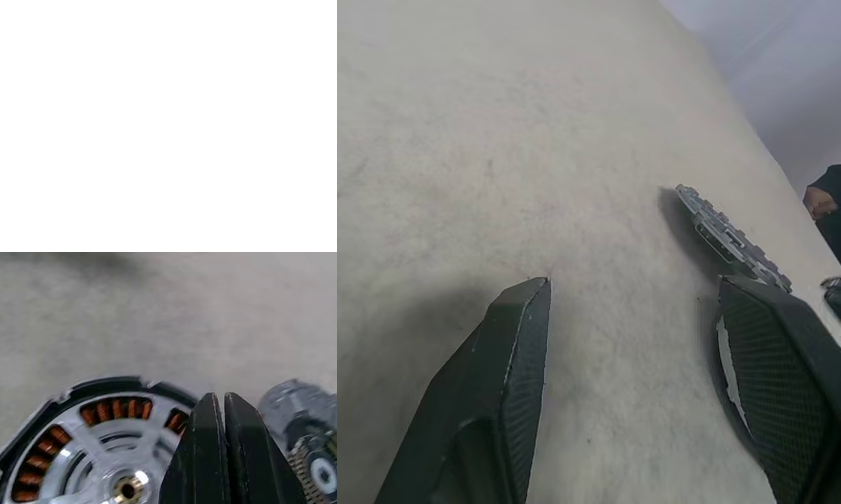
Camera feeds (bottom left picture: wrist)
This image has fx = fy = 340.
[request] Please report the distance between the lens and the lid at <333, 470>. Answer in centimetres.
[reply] Its depth is about 15.8 centimetres.
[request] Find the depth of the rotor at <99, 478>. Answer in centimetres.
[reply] Close to 11.6 centimetres.
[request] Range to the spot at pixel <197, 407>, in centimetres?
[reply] Its depth is about 9.0 centimetres.
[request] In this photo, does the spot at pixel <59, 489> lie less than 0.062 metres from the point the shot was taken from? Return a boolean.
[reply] False
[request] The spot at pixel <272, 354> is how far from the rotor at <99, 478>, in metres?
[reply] The distance is about 0.134 metres.
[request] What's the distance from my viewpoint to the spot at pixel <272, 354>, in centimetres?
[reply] Close to 20.5 centimetres.
